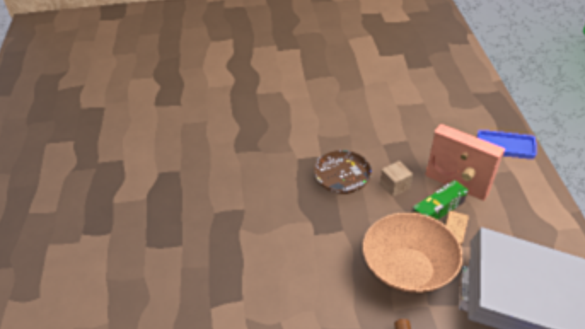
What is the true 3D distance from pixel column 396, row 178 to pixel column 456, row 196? Around 4 inches.
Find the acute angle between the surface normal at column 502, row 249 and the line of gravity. Around 13 degrees.
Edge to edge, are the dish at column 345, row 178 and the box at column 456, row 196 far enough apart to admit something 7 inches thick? No.
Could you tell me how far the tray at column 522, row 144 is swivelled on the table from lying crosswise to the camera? Around 12 degrees.
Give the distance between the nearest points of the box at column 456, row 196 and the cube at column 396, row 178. Around 2 inches.
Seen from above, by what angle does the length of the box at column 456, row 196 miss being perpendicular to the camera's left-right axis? Around 54 degrees.
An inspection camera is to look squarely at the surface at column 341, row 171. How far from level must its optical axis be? Around 90 degrees.
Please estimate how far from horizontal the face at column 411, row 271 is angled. Around 0 degrees.
